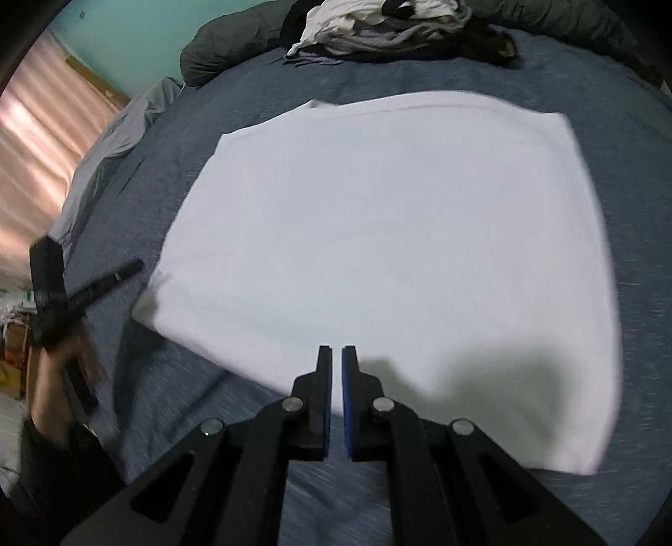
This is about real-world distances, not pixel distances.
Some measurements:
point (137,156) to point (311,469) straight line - 1032 millimetres
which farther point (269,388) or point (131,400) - Point (131,400)
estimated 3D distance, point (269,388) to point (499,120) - 321 millimetres
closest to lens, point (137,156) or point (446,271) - Point (446,271)
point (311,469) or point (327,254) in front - Point (311,469)
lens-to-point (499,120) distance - 180 millimetres
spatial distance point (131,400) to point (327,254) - 293 millimetres
